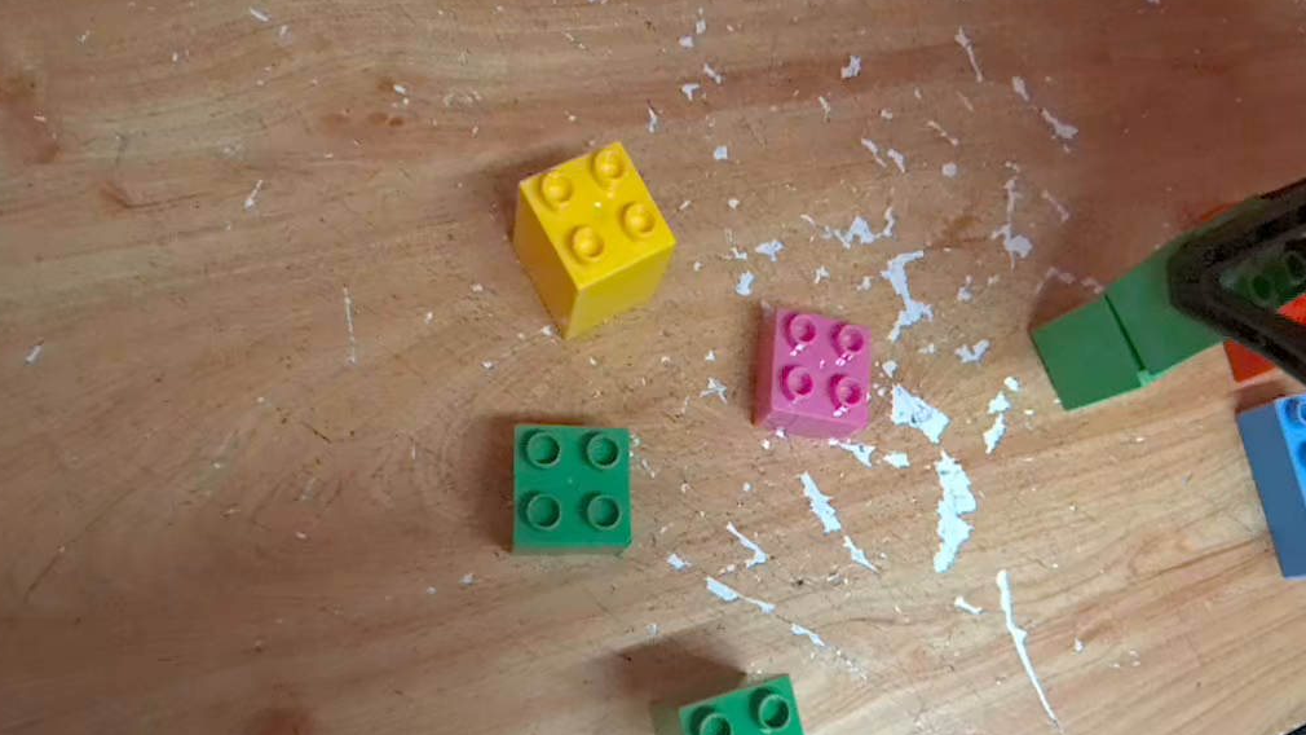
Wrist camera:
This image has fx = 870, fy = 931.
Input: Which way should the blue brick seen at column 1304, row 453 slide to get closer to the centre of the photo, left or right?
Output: left
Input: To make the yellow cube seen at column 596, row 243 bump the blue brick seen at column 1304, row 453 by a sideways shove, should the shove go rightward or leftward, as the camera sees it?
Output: rightward
